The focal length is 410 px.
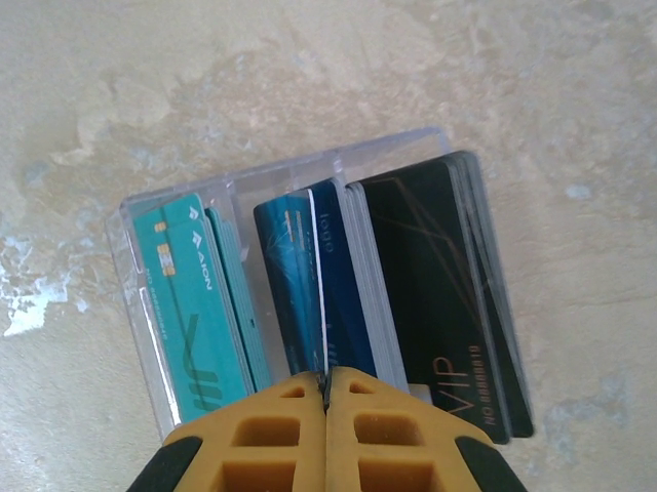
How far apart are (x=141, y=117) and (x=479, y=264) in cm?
14.2

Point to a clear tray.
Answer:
(128, 256)

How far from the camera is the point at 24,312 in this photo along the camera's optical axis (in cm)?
15.6

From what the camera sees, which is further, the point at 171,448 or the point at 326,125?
the point at 326,125

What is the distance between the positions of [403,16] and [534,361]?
18.2 centimetres

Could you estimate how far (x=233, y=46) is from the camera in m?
0.17

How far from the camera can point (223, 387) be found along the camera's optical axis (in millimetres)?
131

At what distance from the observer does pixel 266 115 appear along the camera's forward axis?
0.577ft

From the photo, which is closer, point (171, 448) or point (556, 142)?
point (171, 448)

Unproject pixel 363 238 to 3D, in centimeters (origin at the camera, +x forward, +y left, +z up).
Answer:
(11.6, -1.1, 0.2)

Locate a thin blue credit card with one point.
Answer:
(320, 287)

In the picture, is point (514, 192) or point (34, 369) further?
point (514, 192)

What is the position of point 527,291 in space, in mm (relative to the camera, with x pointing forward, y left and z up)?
(204, -102, -24)

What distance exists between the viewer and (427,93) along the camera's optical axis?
7.58 inches

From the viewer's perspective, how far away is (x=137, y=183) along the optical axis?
165mm

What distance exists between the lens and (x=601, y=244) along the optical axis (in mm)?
214

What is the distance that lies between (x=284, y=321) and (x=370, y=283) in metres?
0.03

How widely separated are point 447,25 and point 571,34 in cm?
7.2

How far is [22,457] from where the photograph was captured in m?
0.16
